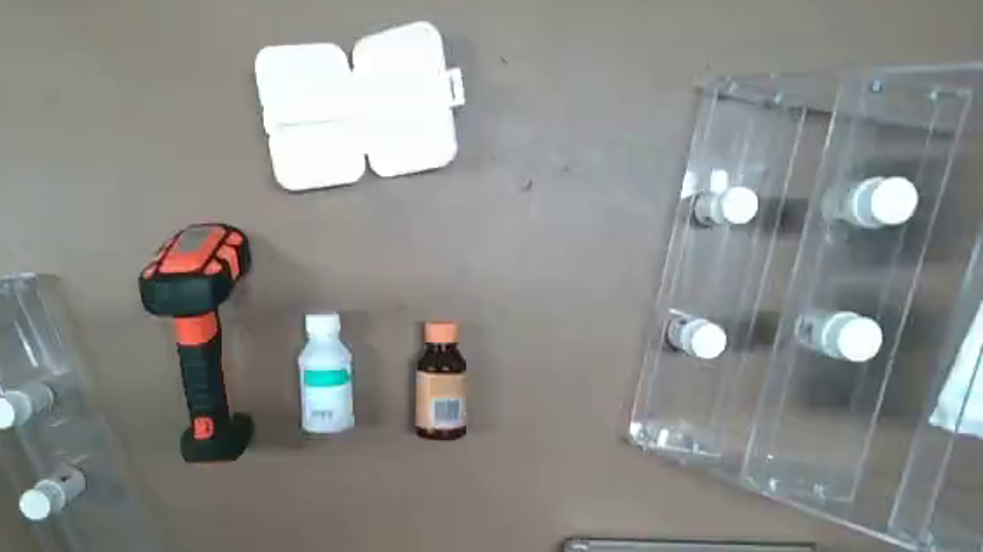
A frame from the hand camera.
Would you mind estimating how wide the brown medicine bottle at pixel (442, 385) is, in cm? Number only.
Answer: 4.4
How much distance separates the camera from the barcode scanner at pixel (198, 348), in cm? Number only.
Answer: 52.0
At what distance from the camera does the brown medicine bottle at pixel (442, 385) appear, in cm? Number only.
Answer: 56.0
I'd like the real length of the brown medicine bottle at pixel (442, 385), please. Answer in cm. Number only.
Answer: 9.8
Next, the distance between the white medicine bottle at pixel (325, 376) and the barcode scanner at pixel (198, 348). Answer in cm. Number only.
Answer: 10.3
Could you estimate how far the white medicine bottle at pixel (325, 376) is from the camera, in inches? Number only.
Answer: 22.0
